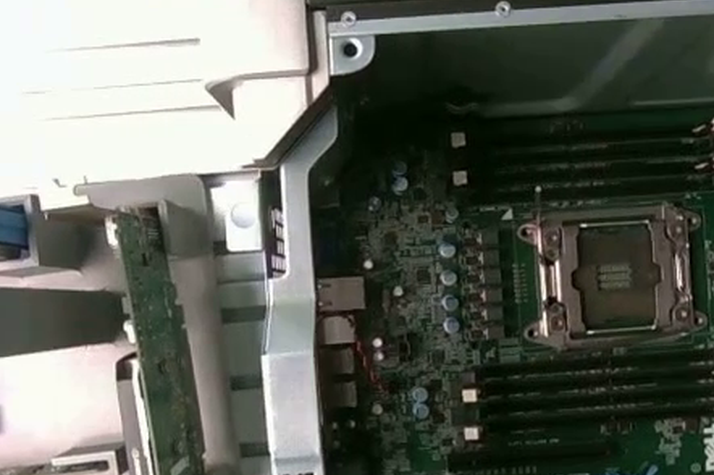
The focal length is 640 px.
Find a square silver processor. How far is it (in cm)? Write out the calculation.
Location: (613, 267)
Edges: (538, 282), (690, 271)
Size in the image = √((690 − 538)² + (282 − 271)²) = 152 px
Real size ≈ 8.5 cm
Distance = focal length × real size / size in the image = 640 × 8.5 / 152 = 35.8 cm
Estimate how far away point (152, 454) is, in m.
0.29
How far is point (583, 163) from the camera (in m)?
0.35
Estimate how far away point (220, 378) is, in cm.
36.6
